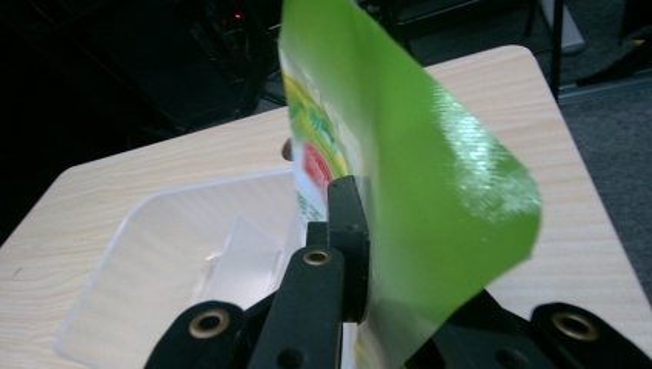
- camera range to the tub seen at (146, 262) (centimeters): 28.7
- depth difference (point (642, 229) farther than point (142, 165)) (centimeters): 20.4
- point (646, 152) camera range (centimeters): 82.6
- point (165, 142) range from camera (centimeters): 54.4
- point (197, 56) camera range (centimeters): 147.5
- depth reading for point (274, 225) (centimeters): 28.8
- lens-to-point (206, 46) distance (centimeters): 149.8
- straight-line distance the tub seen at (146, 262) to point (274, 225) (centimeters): 11.5
